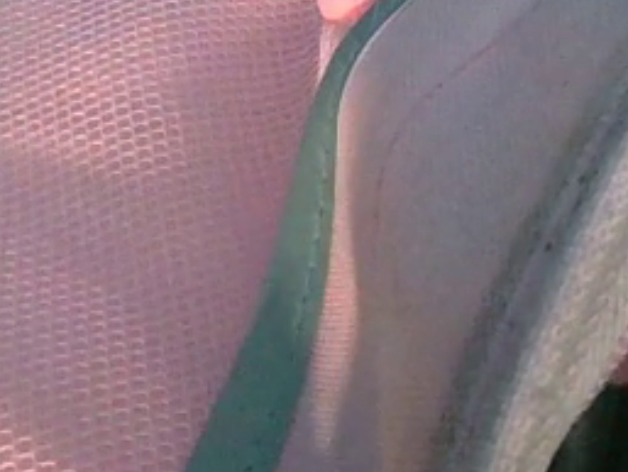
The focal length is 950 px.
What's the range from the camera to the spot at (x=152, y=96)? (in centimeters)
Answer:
17.1 centimeters
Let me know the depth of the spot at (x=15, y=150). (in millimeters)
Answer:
167 millimeters
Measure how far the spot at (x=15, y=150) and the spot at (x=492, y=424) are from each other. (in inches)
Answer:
4.7 inches
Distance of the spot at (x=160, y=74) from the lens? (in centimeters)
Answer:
17.2 centimeters
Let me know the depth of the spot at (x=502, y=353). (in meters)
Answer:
0.074 meters
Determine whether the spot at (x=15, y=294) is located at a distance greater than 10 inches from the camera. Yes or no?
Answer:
no
